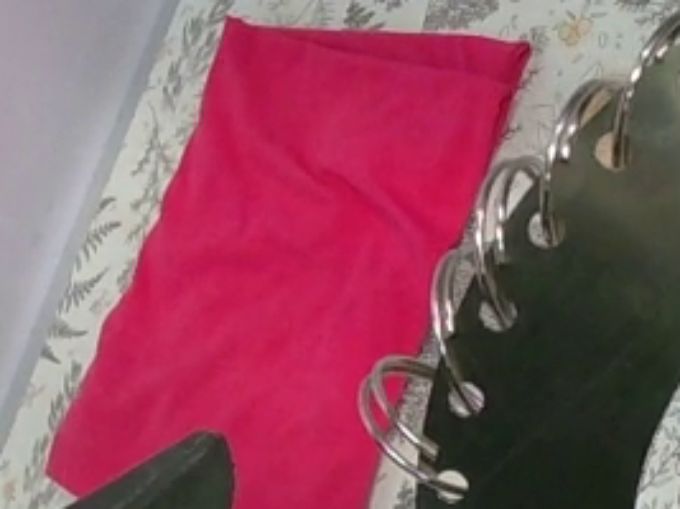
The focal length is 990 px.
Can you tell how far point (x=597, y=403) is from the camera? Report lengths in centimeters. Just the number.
10.9

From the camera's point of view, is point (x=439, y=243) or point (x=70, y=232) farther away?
point (x=70, y=232)

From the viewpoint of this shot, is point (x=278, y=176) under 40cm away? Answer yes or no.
No.

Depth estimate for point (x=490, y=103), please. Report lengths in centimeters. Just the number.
49.5

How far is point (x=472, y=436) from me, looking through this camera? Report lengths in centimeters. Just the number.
11.3

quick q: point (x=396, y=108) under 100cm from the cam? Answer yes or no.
Yes.

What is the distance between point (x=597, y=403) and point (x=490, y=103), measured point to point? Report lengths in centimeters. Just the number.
40.0

